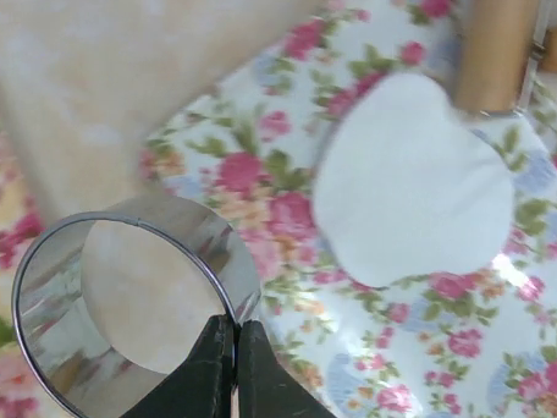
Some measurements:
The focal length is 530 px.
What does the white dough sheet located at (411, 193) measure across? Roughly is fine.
Around 4 inches across.
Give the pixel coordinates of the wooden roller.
(502, 29)
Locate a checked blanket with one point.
I don't see any checked blanket in this image.
